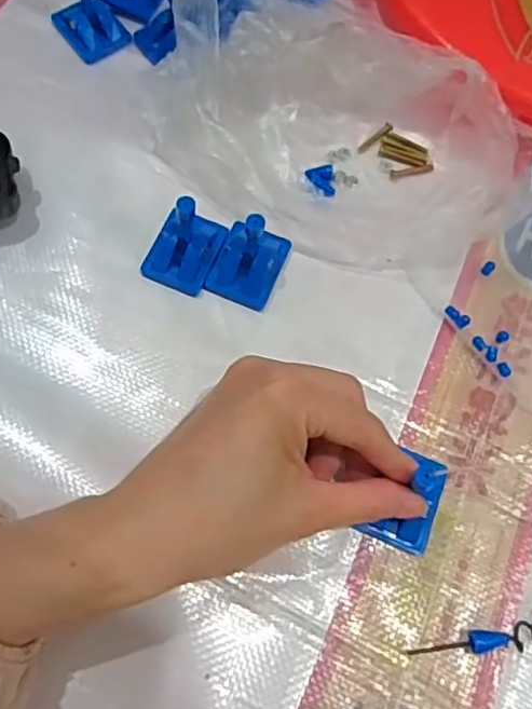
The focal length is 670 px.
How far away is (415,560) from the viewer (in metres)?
0.317

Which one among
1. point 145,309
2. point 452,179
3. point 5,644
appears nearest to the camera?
point 5,644

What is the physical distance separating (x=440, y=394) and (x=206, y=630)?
159 millimetres

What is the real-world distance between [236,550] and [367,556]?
8.2cm

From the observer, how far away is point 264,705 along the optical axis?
290 mm

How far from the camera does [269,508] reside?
265mm

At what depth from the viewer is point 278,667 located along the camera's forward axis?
296 mm

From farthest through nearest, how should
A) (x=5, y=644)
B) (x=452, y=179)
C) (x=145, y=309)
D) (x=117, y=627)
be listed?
(x=452, y=179)
(x=145, y=309)
(x=117, y=627)
(x=5, y=644)

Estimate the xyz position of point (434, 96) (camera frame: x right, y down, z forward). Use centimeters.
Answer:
(9.6, -14.7, 38.1)

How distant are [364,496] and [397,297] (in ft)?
0.400

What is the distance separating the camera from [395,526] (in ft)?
1.024

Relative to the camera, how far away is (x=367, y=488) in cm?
28.9

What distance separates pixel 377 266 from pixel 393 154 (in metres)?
0.075

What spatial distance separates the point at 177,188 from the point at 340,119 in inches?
4.22

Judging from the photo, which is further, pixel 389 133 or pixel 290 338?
pixel 389 133

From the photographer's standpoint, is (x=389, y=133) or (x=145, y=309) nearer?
(x=145, y=309)

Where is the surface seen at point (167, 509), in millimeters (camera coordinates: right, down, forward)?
(-36, 57, 250)

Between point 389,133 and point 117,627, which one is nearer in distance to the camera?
point 117,627

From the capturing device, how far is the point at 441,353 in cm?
35.3

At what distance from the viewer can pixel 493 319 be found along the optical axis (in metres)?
0.359

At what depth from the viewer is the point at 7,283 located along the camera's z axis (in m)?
0.344

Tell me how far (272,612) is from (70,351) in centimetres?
15.7

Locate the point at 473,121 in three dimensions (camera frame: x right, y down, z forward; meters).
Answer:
(0.118, -0.133, 0.383)
